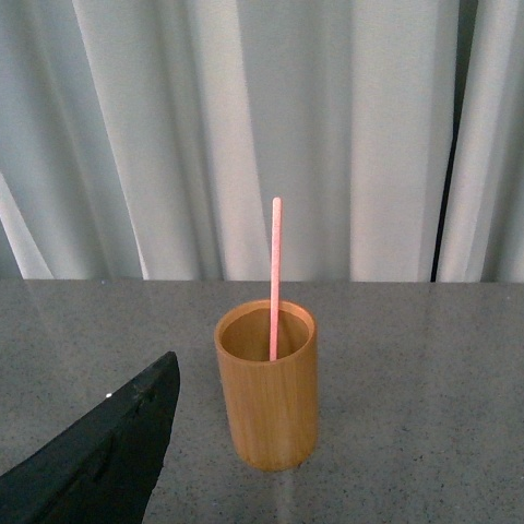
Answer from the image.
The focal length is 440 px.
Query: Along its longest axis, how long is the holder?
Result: 14.6 cm
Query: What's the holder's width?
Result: 7.5 cm
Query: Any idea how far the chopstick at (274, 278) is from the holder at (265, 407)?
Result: 10.5 cm
